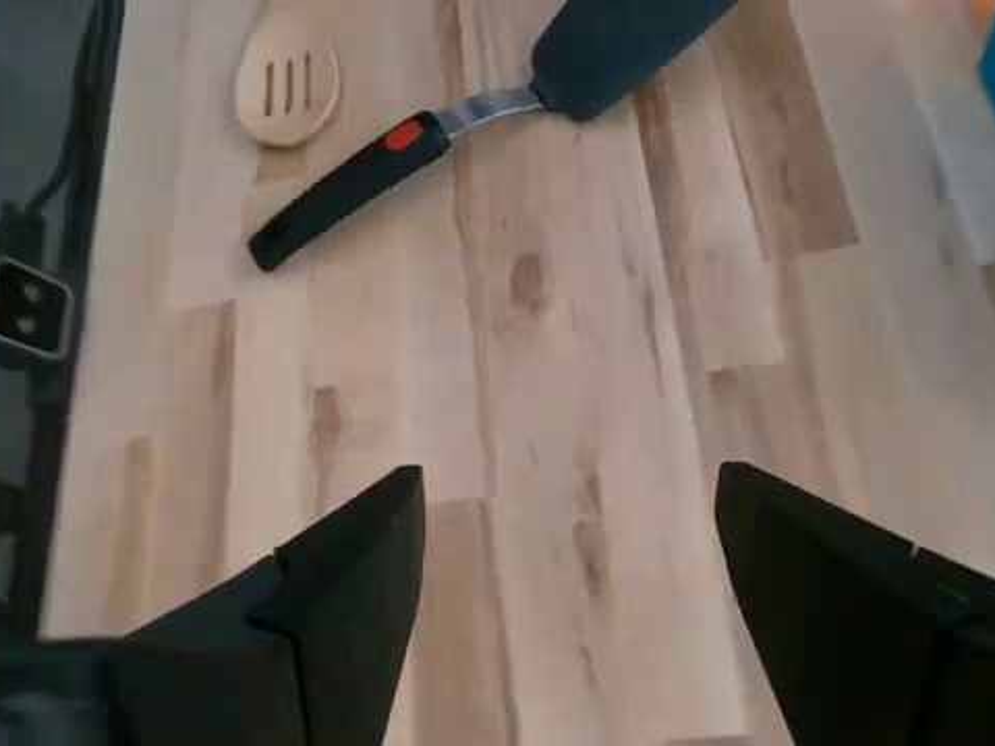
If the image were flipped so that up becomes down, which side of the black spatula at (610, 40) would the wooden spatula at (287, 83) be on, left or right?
Left
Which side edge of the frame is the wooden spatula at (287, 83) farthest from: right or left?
Right
